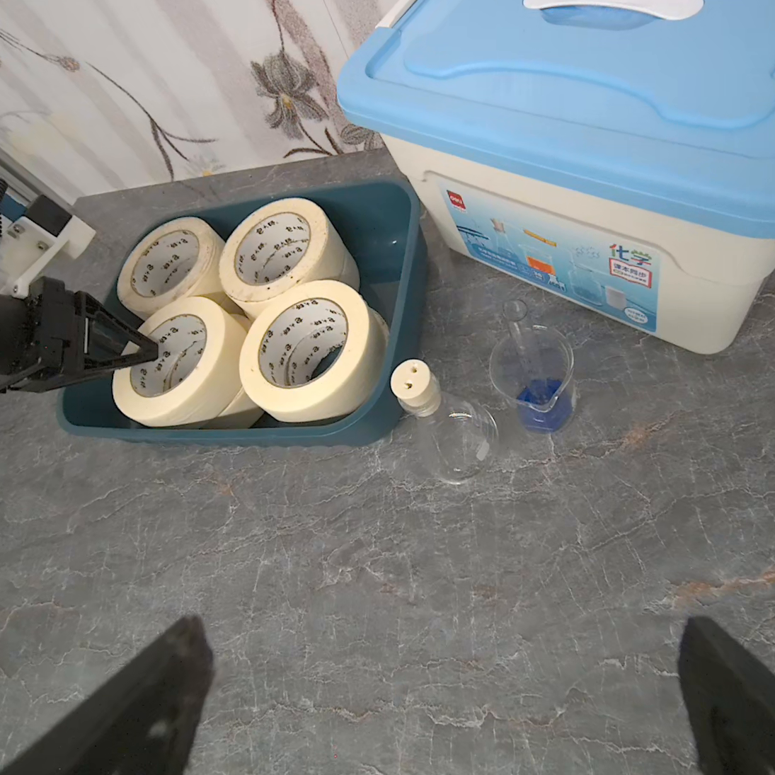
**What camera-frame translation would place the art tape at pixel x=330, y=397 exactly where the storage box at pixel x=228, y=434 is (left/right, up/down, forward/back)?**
Left by 0.089 metres; down by 0.030 metres; forward by 0.024 metres

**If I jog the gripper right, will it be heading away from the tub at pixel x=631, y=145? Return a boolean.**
False

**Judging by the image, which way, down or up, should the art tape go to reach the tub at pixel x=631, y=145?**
Up

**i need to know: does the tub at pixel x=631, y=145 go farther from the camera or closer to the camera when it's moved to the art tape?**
Farther

